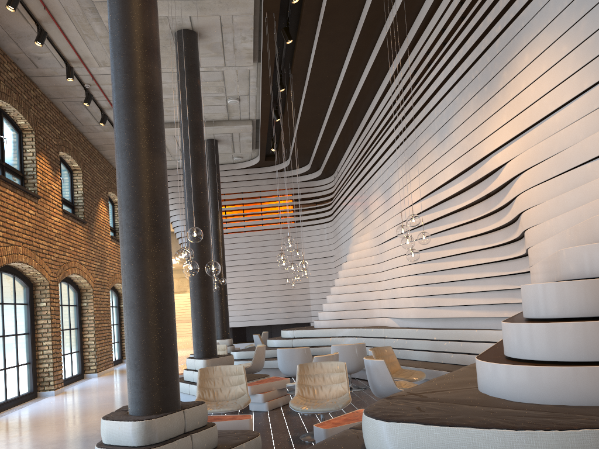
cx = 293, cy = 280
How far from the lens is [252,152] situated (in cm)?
1556

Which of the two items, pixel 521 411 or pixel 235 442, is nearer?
pixel 521 411

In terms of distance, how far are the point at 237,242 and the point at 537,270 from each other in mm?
13139

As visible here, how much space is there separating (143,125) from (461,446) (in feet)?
10.1

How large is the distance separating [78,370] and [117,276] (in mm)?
3713

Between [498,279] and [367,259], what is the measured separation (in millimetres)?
4196

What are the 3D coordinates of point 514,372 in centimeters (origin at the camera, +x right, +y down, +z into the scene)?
(99, 41, 231)

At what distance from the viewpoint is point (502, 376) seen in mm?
2377

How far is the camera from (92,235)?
13.3 meters

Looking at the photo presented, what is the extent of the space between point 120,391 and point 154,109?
7.50m

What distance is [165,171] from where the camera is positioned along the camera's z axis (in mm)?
3918

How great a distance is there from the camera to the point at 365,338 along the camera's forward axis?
994cm

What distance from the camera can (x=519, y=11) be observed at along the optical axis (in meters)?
4.75

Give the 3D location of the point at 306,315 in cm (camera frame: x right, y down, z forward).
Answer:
(42, 110, 1621)

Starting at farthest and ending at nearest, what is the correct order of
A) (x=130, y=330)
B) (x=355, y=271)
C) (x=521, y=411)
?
1. (x=355, y=271)
2. (x=130, y=330)
3. (x=521, y=411)

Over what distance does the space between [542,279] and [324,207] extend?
12.8 meters

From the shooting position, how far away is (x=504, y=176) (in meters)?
5.28

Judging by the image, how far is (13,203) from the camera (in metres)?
8.86

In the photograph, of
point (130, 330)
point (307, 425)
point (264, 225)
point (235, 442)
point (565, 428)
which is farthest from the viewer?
point (264, 225)

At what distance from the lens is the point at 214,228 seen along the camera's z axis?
44.4 feet

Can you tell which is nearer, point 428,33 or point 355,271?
point 428,33

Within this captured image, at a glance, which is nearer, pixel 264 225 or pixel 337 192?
pixel 337 192

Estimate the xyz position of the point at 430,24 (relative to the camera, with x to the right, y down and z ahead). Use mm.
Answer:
(1875, -3513, 7073)
